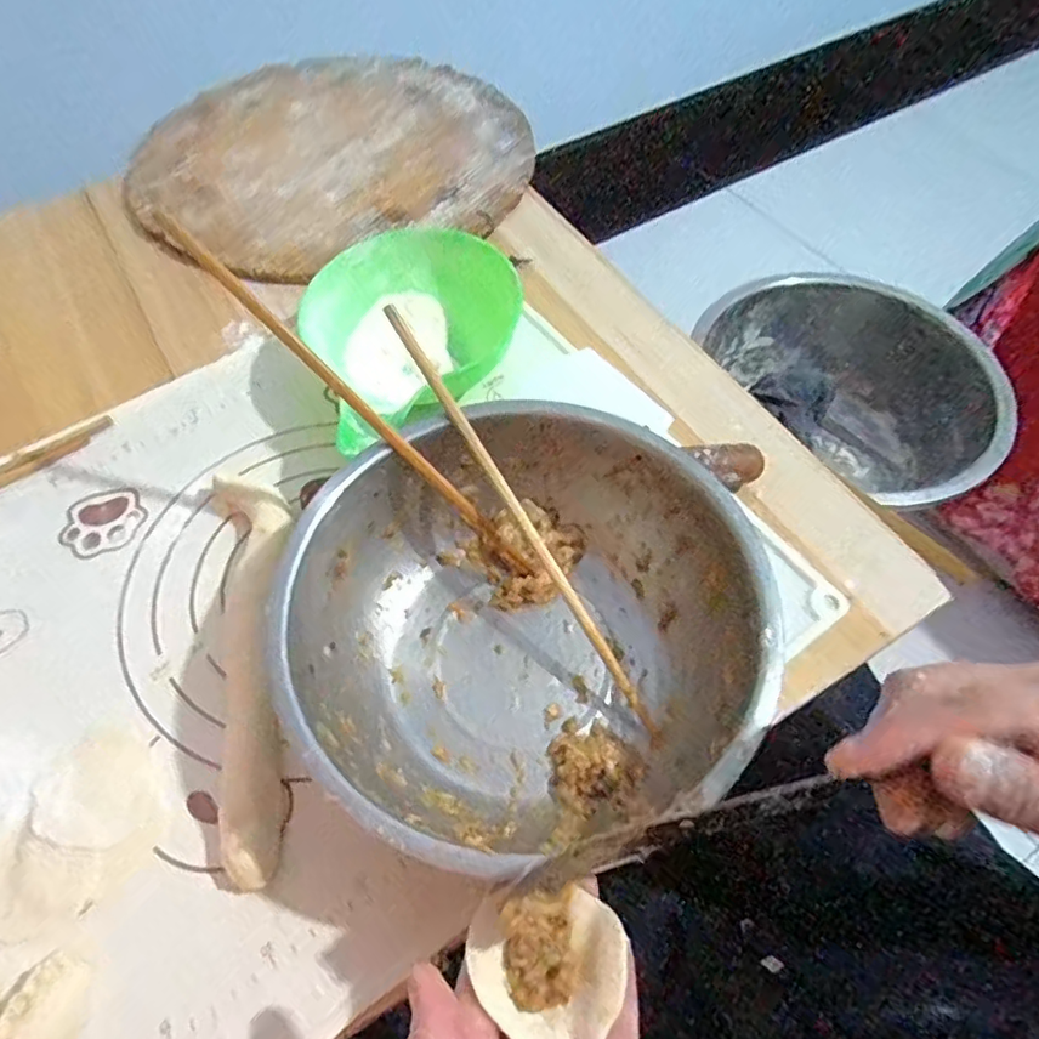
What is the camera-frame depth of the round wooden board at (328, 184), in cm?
63.0
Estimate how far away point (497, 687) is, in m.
0.31
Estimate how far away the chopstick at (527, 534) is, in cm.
36.2
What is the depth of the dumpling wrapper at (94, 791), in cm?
33.9
